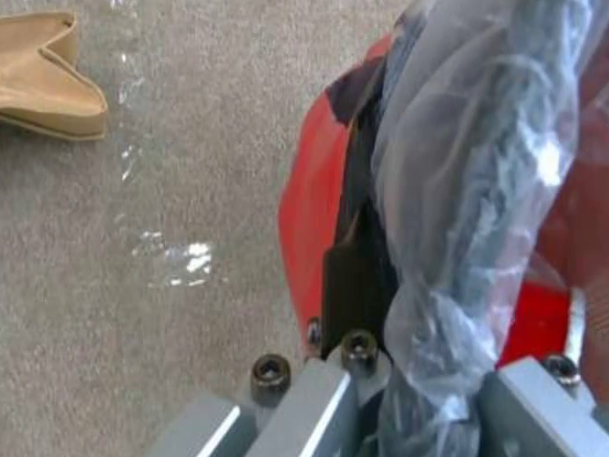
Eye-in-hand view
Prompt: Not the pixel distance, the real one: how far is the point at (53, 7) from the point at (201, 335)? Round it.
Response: 23 centimeters

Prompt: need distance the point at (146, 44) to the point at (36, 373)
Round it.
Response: 22 centimeters

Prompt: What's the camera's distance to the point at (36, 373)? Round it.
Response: 33 centimeters

